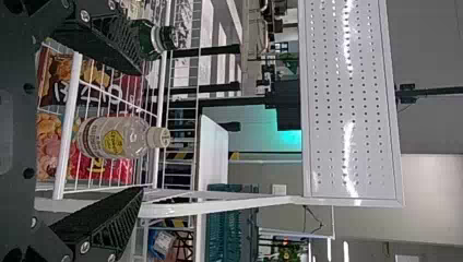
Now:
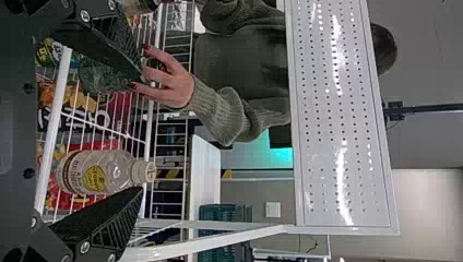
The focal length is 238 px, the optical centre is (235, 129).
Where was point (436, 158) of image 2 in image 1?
[447, 143]
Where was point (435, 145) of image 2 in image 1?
[447, 130]
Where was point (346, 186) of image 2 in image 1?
[354, 159]
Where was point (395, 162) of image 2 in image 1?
[403, 145]
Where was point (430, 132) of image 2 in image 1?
[443, 117]
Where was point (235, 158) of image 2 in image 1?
[243, 141]
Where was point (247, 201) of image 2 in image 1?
[254, 182]
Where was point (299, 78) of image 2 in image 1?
[310, 53]
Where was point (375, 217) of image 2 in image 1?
[381, 190]
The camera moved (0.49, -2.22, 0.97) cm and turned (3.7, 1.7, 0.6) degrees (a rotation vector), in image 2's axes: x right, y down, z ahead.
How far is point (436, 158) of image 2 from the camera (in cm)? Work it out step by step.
Same point in image 1: (447, 143)
Lens distortion: small
Corrected for the turn = (447, 143) rotated by (-3.7, -1.7, -0.6) degrees = (436, 156)
Shift in y = 156 - 158 = -2 px, too small to triangulate
Depth: about 206.7 cm
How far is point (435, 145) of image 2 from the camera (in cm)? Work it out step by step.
Same point in image 1: (447, 130)
Lens distortion: small
Corrected for the turn = (447, 130) rotated by (-3.7, -1.7, -0.6) degrees = (435, 143)
Shift in y = 143 - 145 = -2 px, too small to triangulate
Depth: about 210.4 cm
